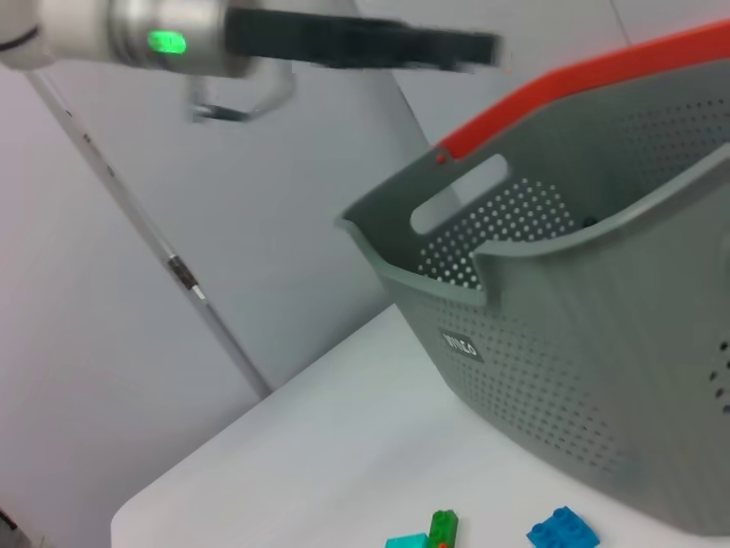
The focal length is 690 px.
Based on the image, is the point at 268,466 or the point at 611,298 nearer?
the point at 611,298

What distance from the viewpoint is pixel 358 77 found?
0.869 metres

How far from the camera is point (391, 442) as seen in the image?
1.991ft

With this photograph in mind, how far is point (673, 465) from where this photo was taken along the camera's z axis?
1.123ft

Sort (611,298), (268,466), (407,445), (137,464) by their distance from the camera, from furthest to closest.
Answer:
1. (137,464)
2. (268,466)
3. (407,445)
4. (611,298)

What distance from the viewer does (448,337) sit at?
1.586ft

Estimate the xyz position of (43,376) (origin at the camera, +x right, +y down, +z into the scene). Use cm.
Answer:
(-36.8, 11.0, 78.3)

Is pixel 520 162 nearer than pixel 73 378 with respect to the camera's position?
Yes

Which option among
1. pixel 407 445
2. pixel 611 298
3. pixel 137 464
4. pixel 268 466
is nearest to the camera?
pixel 611 298

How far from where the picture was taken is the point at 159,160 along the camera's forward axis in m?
0.787

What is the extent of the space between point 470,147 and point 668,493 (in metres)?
0.363

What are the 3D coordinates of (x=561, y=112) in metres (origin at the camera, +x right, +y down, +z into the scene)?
(0.172, -0.150, 0.628)

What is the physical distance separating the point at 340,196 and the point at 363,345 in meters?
0.195

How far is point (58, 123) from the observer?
0.740 meters

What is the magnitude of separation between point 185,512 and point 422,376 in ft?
0.910

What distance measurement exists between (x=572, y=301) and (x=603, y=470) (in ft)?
0.443

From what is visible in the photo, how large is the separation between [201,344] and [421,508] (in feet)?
1.366

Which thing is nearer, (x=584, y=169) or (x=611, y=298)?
(x=611, y=298)

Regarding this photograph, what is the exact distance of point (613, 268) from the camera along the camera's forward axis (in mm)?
295

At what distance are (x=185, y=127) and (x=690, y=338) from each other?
2.071ft

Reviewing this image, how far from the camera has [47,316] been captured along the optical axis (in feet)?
2.532

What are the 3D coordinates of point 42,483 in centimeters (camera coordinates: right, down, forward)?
(-38.0, 23.7, 80.5)

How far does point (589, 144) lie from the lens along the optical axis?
62.5cm
